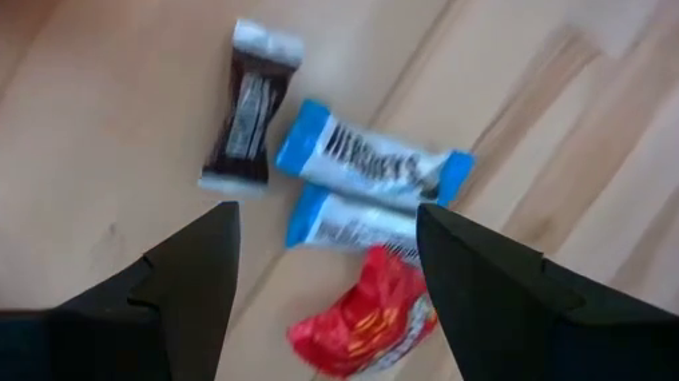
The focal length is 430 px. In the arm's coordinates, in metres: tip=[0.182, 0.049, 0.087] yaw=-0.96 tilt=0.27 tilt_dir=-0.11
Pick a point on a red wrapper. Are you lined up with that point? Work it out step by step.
Red wrapper: at (357, 337)
Where the gripper would land: (281, 162)
Gap right in the picture ≈ 0.035 m
Gap up in the picture ≈ -0.086 m
Picture right, in the arm's axes = (cos(yaw), sin(yaw)) = (cos(-0.96), sin(-0.96)) = (0.574, -0.819)
Picture up, in the arm's axes = (-sin(yaw), cos(yaw)) = (0.819, 0.574)
Move = gap right × picture right + gap up × picture up = 0.035 × (0.574, -0.819) + (-0.086) × (0.819, 0.574) = (-0.050, -0.078) m
Goal = tip + move = (0.182, 0.049) + (-0.050, -0.078) = (0.132, -0.029) m
Distance to move = √((-0.050)² + (-0.078)²) = 0.093 m
Lined up (within 0.02 m)? 0.093 ≥ 0.02, so no
